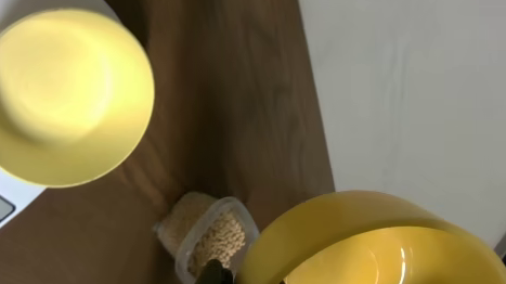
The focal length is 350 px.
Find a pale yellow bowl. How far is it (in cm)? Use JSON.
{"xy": [61, 91], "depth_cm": 26.0}
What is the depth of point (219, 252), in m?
0.498
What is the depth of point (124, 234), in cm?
42.5
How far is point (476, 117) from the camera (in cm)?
48.5
